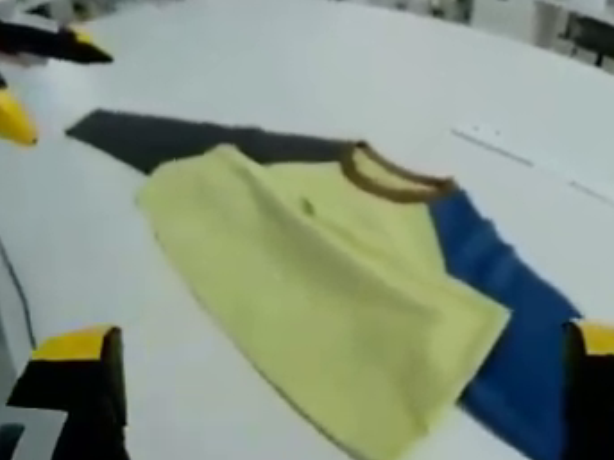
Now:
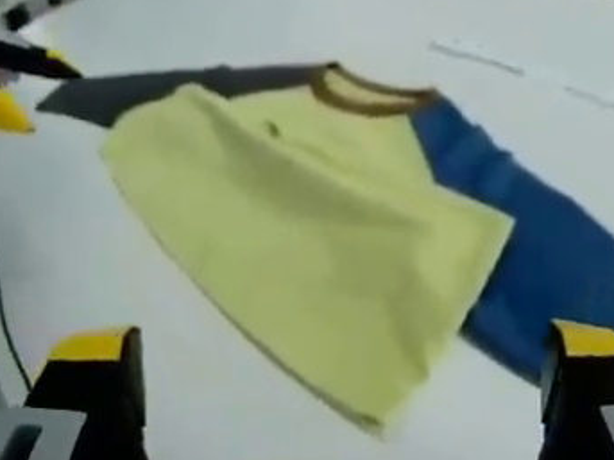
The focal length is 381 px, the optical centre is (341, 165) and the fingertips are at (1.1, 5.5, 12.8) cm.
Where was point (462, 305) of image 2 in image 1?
[461, 380]
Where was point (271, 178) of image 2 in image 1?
[304, 253]
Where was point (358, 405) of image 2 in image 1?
[369, 453]
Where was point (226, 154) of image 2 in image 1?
[263, 224]
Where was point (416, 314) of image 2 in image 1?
[422, 385]
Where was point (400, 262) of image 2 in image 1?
[411, 342]
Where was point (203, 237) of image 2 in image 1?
[239, 299]
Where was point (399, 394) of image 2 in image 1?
[403, 445]
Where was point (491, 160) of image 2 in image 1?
[496, 253]
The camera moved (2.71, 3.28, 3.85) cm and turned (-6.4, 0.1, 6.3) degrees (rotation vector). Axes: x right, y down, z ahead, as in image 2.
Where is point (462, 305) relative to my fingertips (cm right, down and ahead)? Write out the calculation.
In image 1: (461, 380)
Lens distortion: too large to triangulate
Estimated depth: about 18.9 cm
Right of the camera: about 6.5 cm
Down from the camera: about 7.5 cm
From the fingertips = (right, down, depth) - fingertips = (6.5, 7.5, 18.9) - (1.1, 5.5, 12.8) = (5.4, 2.0, 6.1) cm
Between the fingers? no
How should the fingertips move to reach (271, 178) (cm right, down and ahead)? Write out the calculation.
In image 1: (304, 253)
Lens distortion: small
Corrected for the turn = (304, 253) rotated by (6.4, -0.1, -6.3) degrees = (311, 213)
Parallax in x = 311 - 271 = 40 px
Pixels from centre = 311 - 341 = -30 px
Depth = (focal length * move right - pixels from centre * move ahead) / parallax = (381 * 2.71 - (-30) * 3.85) / 40 = (1032.51 - (-115.5)) / 40 = 1148.01 / 40 = 28.7 cm
Right of the camera = (x - centre x) * depth / focal length = (271 - 341) * 28.7 / 381 = -5.3 cm
Down from the camera = (y - centre y) * depth / focal length = (178 - 165) * 28.7 / 381 = 1.0 cm
From the fingertips = (right, down, depth) - fingertips = (-5.3, 1.0, 28.7) - (1.1, 5.5, 12.8) = (-6.4, -4.5, 15.9) cm
Between the fingers? no
